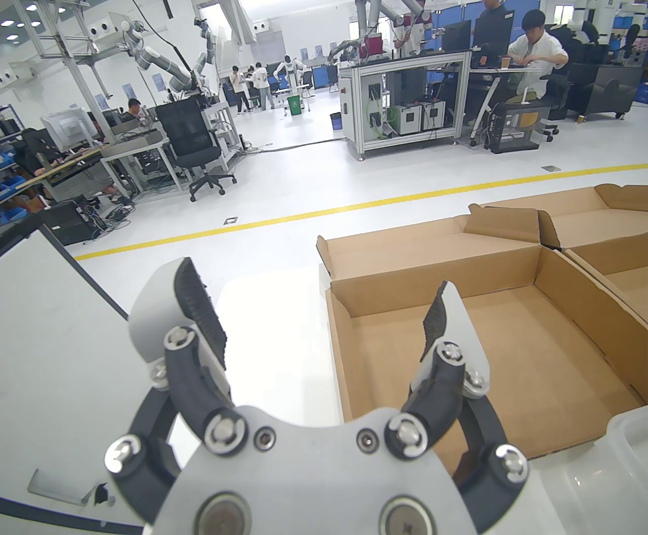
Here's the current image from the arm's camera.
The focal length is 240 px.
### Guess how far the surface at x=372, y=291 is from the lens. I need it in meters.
The surface at x=372, y=291 sits about 0.357 meters away.

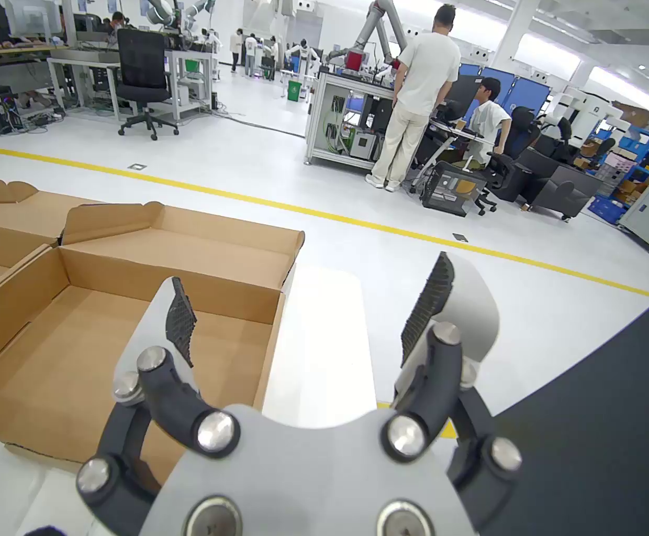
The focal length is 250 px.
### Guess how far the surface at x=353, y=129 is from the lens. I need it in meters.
The surface at x=353, y=129 sits about 2.960 meters away.

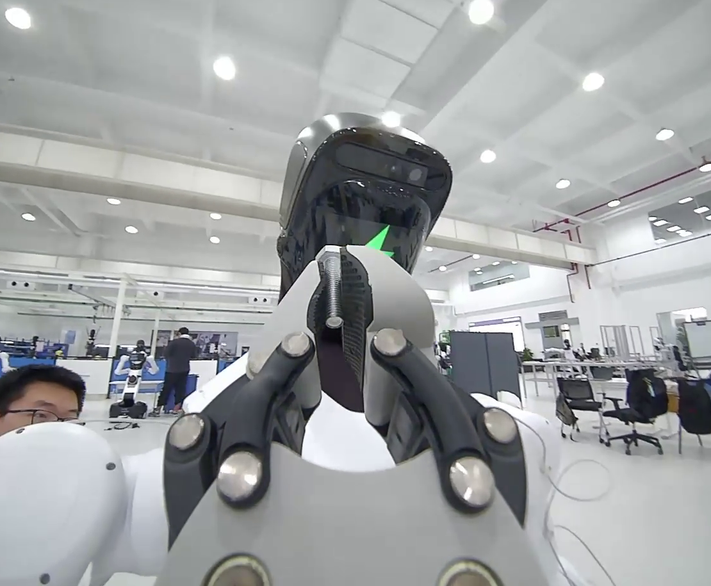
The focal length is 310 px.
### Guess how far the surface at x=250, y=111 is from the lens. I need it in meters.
The surface at x=250, y=111 sits about 3.736 meters away.

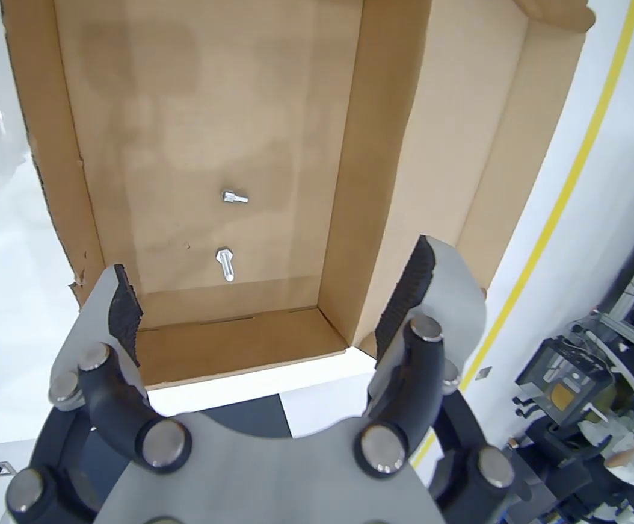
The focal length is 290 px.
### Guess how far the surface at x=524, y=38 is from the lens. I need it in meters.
The surface at x=524, y=38 sits about 0.292 meters away.

